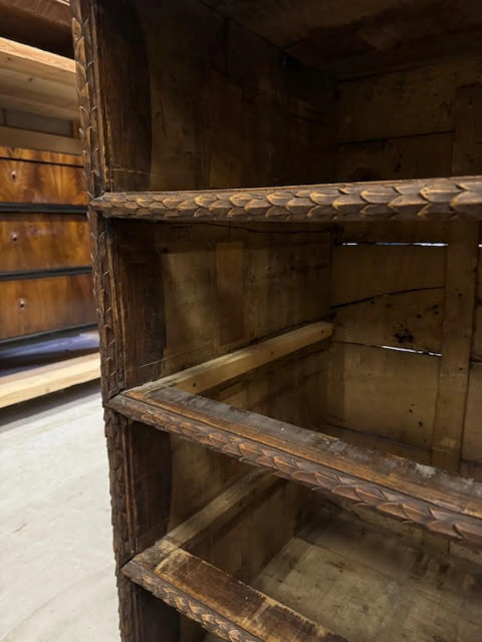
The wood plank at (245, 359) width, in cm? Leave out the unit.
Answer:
3.2
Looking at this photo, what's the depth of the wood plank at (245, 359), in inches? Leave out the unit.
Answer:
36.5
